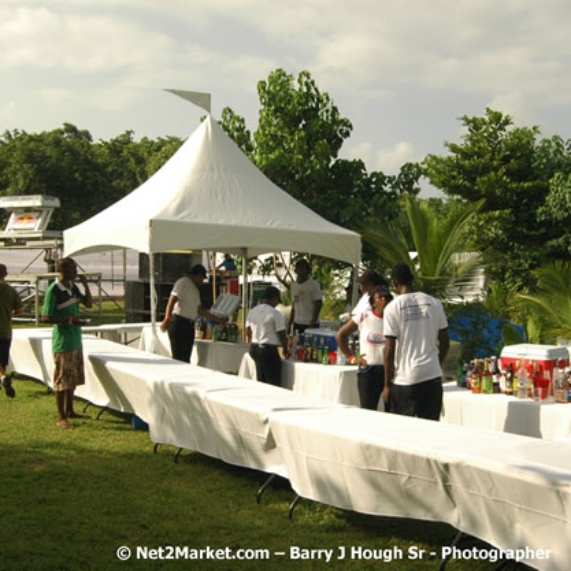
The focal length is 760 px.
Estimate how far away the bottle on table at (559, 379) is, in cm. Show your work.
Edges: (560, 361), (558, 401)
True size: about 29.6 cm
Size in pixels = sqrt((560 - 558)^2 + (401 - 361)^2) = 40 px
Distance from the camera = focal length * true size / size in pixels = 760 * 29.6 / 40 = 562.4 cm
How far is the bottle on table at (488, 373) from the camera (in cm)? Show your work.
Edges: (488, 358), (487, 393)
True size: about 28.2 cm
Size in pixels = sqrt((488 - 487)^2 + (393 - 358)^2) = 35 px
Distance from the camera = focal length * true size / size in pixels = 760 * 28.2 / 35 = 612.3 cm
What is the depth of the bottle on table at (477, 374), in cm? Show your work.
Edges: (478, 359), (475, 392)
True size: about 27.0 cm
Size in pixels = sqrt((478 - 475)^2 + (392 - 359)^2) = 33 px
Distance from the camera = focal length * true size / size in pixels = 760 * 27.0 / 33 = 621.8 cm
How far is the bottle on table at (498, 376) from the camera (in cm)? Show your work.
Edges: (497, 356), (499, 392)
True size: about 28.5 cm
Size in pixels = sqrt((499 - 497)^2 + (392 - 356)^2) = 36 px
Distance from the camera = focal length * true size / size in pixels = 760 * 28.5 / 36 = 601.7 cm
